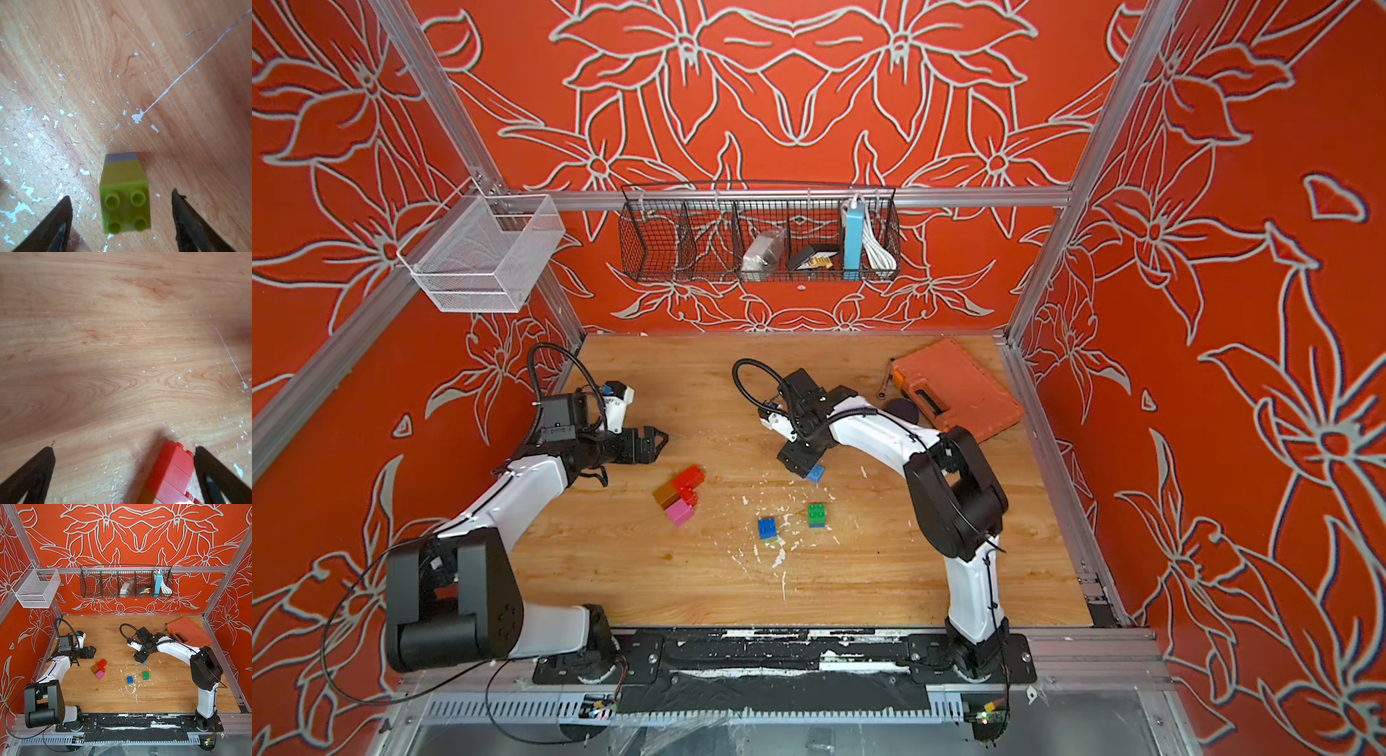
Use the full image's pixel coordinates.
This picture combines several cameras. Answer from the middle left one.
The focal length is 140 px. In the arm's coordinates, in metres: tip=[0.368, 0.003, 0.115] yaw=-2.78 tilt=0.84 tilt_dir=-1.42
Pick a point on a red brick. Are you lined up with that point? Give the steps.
Red brick: at (172, 470)
Spot straight below the gripper: (106, 441)
Gap right in the image ≈ 0.075 m
Gap up in the image ≈ -0.028 m
Image right, in the arm's axes = (cos(yaw), sin(yaw)) = (cos(-2.78), sin(-2.78)) = (-0.935, -0.354)
Image up, in the arm's axes = (-sin(yaw), cos(yaw)) = (0.354, -0.935)
Move = gap right × image right + gap up × image up = 0.075 × (-0.935, -0.354) + (-0.028) × (0.354, -0.935) = (-0.080, 0.000) m
Target = tip + move = (0.368, 0.003) + (-0.080, 0.000) = (0.288, 0.003) m
Length of the move = √((-0.080)² + 0.000²) = 0.080 m
Lined up (within 0.02 m)? 0.080 ≥ 0.02, so no
